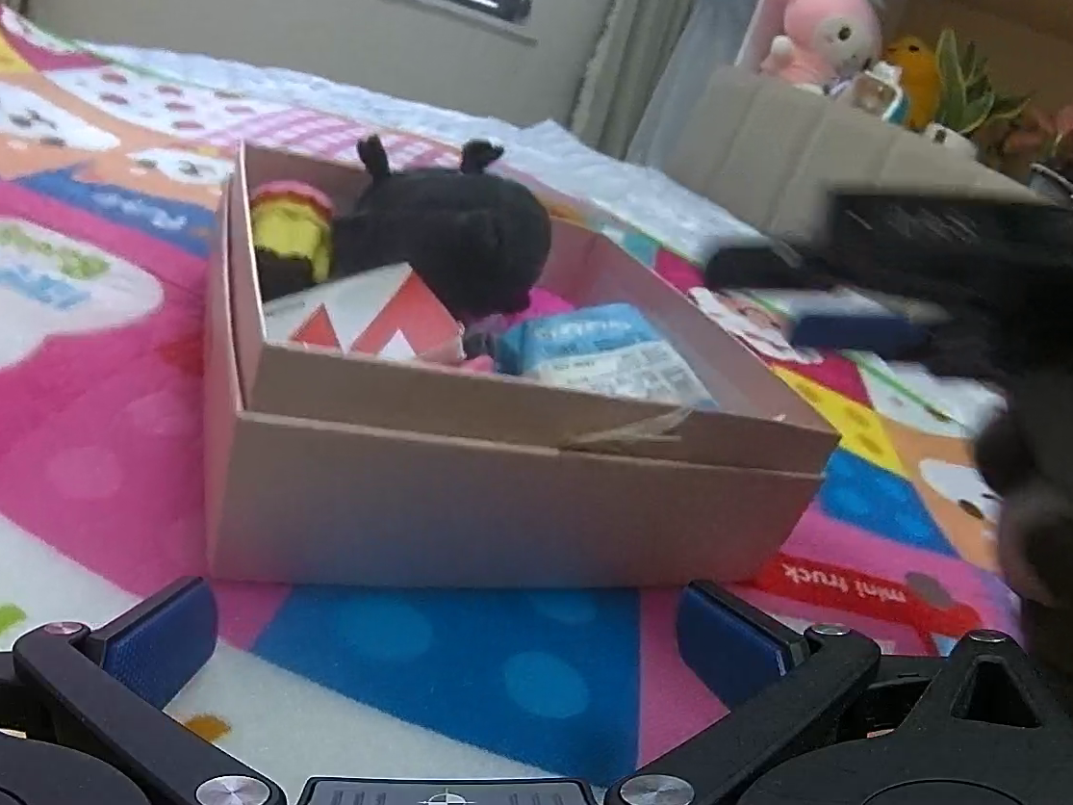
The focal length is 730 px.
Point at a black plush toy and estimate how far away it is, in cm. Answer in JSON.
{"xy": [471, 228], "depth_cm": 28.0}
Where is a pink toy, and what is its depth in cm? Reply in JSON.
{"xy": [829, 41], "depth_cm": 134.7}
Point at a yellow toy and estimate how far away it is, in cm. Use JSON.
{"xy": [914, 55], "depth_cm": 136.0}
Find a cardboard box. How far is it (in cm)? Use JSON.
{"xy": [370, 472], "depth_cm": 16.8}
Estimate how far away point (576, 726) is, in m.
0.163
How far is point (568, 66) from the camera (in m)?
2.230
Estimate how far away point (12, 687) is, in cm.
8.0
